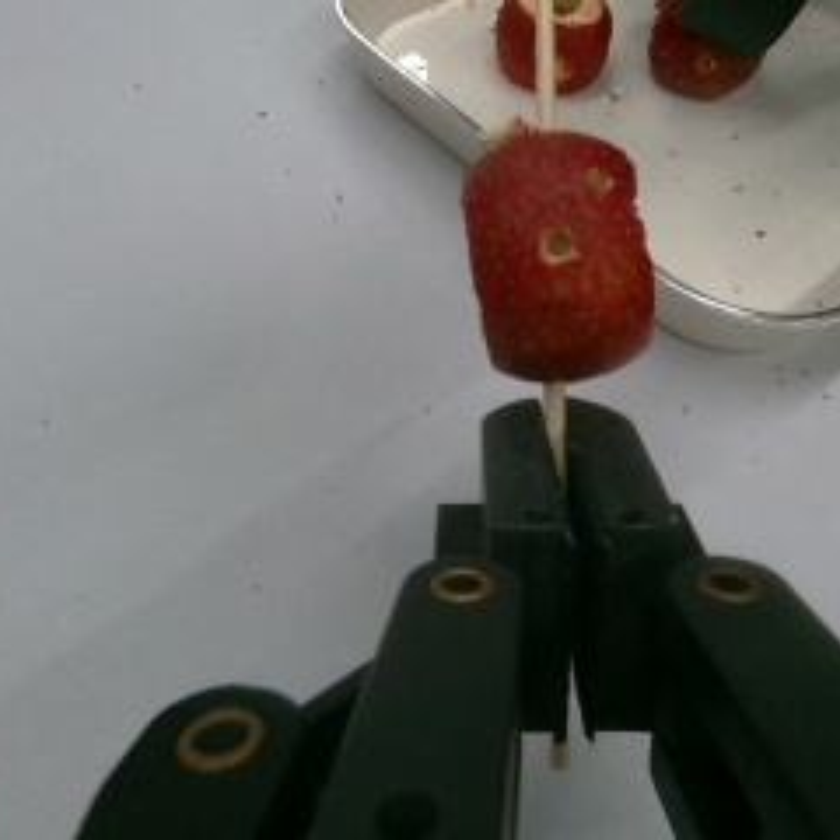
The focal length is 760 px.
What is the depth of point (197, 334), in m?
0.150
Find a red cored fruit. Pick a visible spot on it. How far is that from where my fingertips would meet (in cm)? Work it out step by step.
Where the fingertips would meet: pixel (538, 470), depth: about 11.4 cm
Red cored fruit: pixel (558, 236), depth: about 8.2 cm
Forward = object depth - fingertip depth = 8.2 - 11.4 = -3.2 cm
Right of the fingertips: about 0.0 cm
Down from the fingertips: about -2.7 cm
Distance = sqrt(forward^2 + right^2 + down^2) = sqrt((-3.2)^2 + 0.0^2 + (-2.7)^2) = 4.2 cm
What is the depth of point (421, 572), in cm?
7.3
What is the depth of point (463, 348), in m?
0.154
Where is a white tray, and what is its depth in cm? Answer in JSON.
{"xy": [824, 183], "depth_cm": 18.6}
